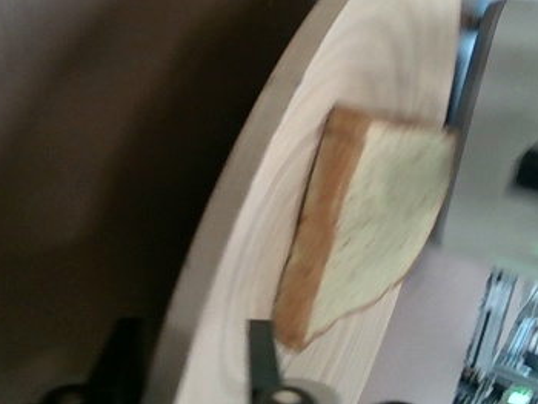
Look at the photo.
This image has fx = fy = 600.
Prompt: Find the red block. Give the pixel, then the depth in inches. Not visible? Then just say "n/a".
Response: n/a

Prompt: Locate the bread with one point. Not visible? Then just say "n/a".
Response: (366, 225)

